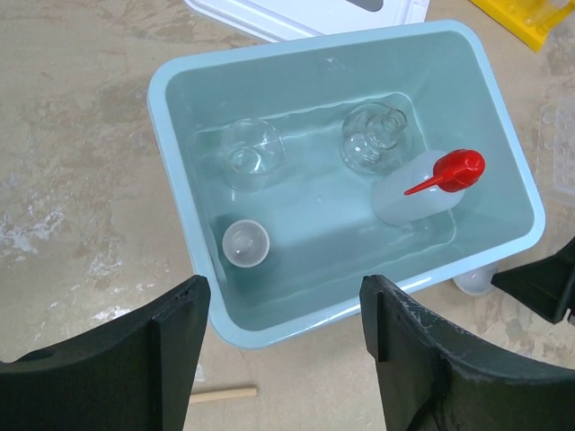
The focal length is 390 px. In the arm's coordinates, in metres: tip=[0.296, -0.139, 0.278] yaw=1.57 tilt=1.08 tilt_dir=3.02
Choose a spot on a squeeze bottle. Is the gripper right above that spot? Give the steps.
Squeeze bottle: at (454, 170)
Spot straight below the gripper: (243, 299)
Error right in the image ≈ 0.158 m
Error up in the image ≈ 0.104 m
Image right, in the arm's axes = (cos(yaw), sin(yaw)) = (cos(1.57), sin(1.57)) = (0.001, 1.000)
Image up, in the arm's axes = (-sin(yaw), cos(yaw)) = (-1.000, 0.001)
Move = error right × image right + error up × image up = 0.158 × (0.001, 1.000) + 0.104 × (-1.000, 0.001) = (-0.104, 0.158) m
Goal = tip + move = (0.296, -0.139) + (-0.104, 0.158) = (0.192, 0.019) m
Distance to move = √((-0.104)² + 0.158²) = 0.189 m
Lined up (within 0.02 m)? 0.189 ≥ 0.02, so no
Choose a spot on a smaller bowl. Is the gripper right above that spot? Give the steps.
Smaller bowl: at (244, 237)
Spot straight below the gripper: (243, 299)
Error right in the image ≈ -0.003 m
Error up in the image ≈ 0.059 m
Image right, in the arm's axes = (cos(yaw), sin(yaw)) = (cos(1.57), sin(1.57)) = (0.001, 1.000)
Image up, in the arm's axes = (-sin(yaw), cos(yaw)) = (-1.000, 0.001)
Move = error right × image right + error up × image up = -0.003 × (0.001, 1.000) + 0.059 × (-1.000, 0.001) = (-0.059, -0.003) m
Goal = tip + move = (0.296, -0.139) + (-0.059, -0.003) = (0.237, -0.142) m
Distance to move = √((-0.059)² + (-0.003)²) = 0.059 m
Lined up (within 0.02 m)? 0.059 ≥ 0.02, so no
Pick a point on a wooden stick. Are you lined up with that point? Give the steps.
Wooden stick: at (239, 392)
Spot straight below the gripper: (243, 299)
Error right in the image ≈ 0.000 m
Error up in the image ≈ -0.088 m
Image right, in the arm's axes = (cos(yaw), sin(yaw)) = (cos(1.57), sin(1.57)) = (0.001, 1.000)
Image up, in the arm's axes = (-sin(yaw), cos(yaw)) = (-1.000, 0.001)
Move = error right × image right + error up × image up = 0.000 × (0.001, 1.000) + (-0.088) × (-1.000, 0.001) = (0.088, 0.000) m
Goal = tip + move = (0.296, -0.139) + (0.088, 0.000) = (0.384, -0.139) m
Distance to move = √(0.088² + 0.000²) = 0.088 m
Lined up (within 0.02 m)? 0.088 ≥ 0.02, so no
